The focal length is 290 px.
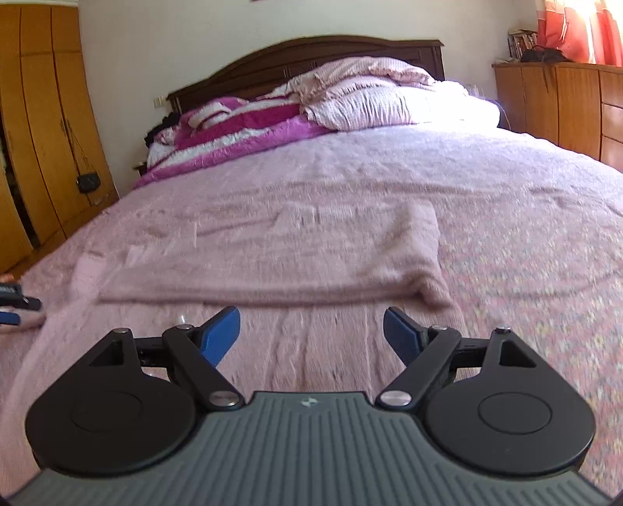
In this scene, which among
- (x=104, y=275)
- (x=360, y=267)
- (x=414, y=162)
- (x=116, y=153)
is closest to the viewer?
(x=360, y=267)

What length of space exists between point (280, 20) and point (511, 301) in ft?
7.49

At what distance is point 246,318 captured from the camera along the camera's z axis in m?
0.24

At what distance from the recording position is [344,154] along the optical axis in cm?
78.0

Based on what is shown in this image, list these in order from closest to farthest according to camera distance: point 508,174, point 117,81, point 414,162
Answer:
point 508,174
point 414,162
point 117,81

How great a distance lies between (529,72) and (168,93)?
8.832 feet

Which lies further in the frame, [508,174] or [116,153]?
[116,153]

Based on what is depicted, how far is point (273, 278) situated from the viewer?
0.28 metres

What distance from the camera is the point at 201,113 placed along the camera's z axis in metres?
1.69

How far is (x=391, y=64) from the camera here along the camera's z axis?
1198mm

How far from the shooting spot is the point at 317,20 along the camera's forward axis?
1.65 meters

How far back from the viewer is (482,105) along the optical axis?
1.09 m

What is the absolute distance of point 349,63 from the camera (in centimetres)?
140.3

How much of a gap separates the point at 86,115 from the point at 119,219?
2.18 m

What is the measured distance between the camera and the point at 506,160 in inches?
20.38

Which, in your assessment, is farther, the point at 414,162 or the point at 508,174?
the point at 414,162

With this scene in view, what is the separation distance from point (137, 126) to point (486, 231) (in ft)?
8.83

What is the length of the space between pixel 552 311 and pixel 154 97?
266.9 centimetres

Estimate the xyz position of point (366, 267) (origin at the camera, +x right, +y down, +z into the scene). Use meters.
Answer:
(0.047, 0.019, 0.246)

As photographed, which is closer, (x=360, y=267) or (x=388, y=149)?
(x=360, y=267)

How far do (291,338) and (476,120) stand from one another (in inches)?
53.81

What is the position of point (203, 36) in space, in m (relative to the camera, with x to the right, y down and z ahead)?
(-0.839, -1.628, 1.715)

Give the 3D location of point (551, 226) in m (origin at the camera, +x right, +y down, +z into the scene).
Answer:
(0.287, -0.022, 0.260)
